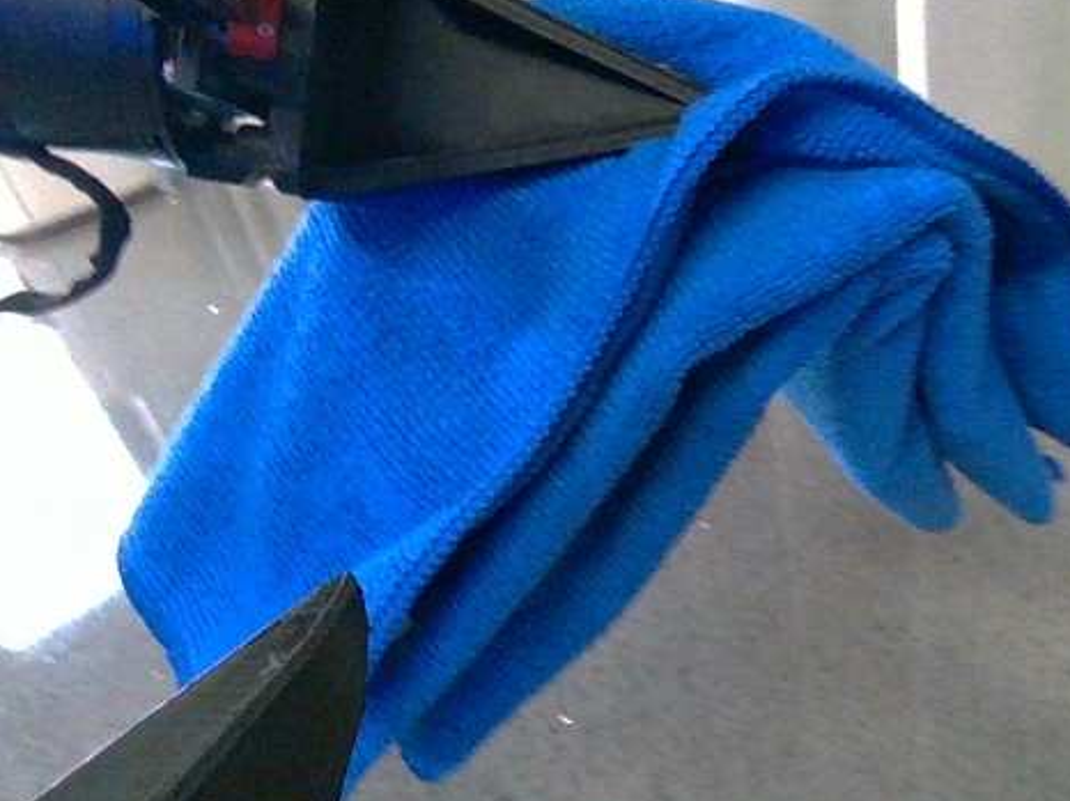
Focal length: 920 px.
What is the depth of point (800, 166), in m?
0.168
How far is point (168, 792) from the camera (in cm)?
6.7
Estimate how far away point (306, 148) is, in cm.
15.6
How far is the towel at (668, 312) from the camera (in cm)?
18.4
